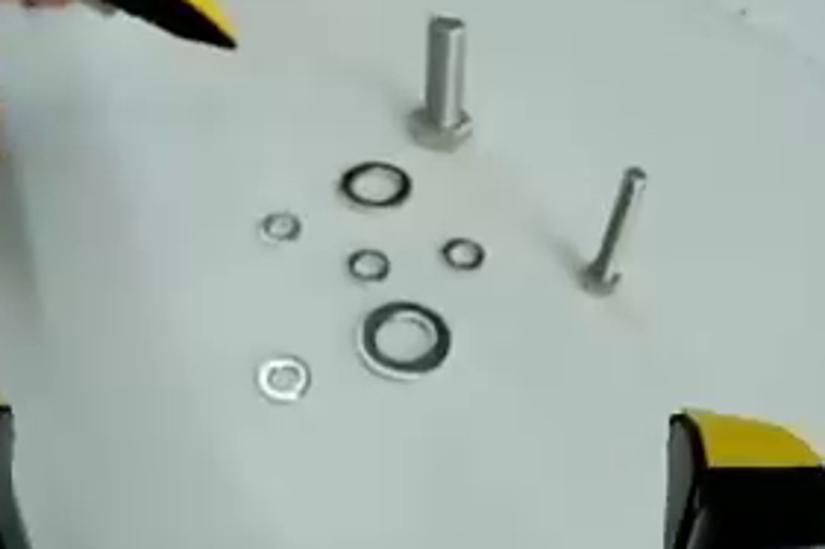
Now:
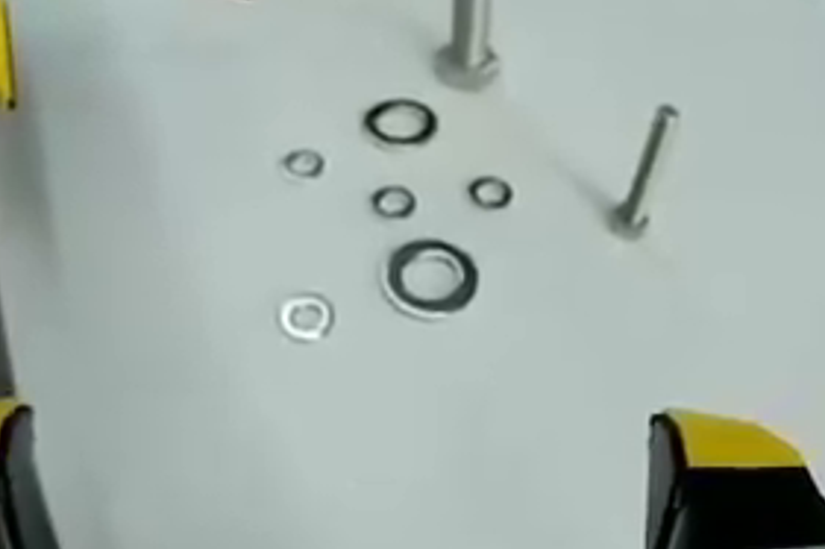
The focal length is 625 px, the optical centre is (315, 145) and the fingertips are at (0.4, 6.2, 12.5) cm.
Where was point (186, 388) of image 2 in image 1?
[168, 447]
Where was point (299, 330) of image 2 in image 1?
[277, 391]
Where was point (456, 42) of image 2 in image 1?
[430, 104]
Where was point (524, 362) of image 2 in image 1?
[496, 420]
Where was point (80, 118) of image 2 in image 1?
[63, 177]
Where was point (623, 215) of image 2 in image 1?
[595, 273]
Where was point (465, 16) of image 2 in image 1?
[439, 79]
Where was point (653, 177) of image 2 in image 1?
[622, 237]
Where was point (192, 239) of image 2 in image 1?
[173, 299]
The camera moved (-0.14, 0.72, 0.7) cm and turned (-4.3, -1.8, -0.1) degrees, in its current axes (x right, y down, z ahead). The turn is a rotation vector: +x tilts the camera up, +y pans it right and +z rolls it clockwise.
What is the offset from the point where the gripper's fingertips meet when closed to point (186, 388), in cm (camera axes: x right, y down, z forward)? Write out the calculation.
In image 1: (168, 447)
Lens distortion: too large to triangulate
Depth by eye ≈ 19.8 cm
Right of the camera ≈ -4.4 cm
Down from the camera ≈ 8.3 cm
From the fingertips = (right, down, depth) - fingertips = (-4.4, 8.3, 19.8) - (0.4, 6.2, 12.5) = (-4.8, 2.1, 7.3) cm
Between the fingers? no
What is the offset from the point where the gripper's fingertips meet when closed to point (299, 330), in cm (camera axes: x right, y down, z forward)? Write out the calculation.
In image 1: (277, 391)
Lens distortion: small
Corrected for the turn = (277, 391) rotated by (4.3, 1.8, 0.1) degrees = (297, 338)
Shift in y = 338 - 330 = 8 px, too small to triangulate
Depth by eye ≈ 21.3 cm
Right of the camera ≈ -0.6 cm
Down from the camera ≈ 6.5 cm
From the fingertips = (right, down, depth) - fingertips = (-0.6, 6.5, 21.3) - (0.4, 6.2, 12.5) = (-1.0, 0.3, 8.8) cm
Between the fingers? no
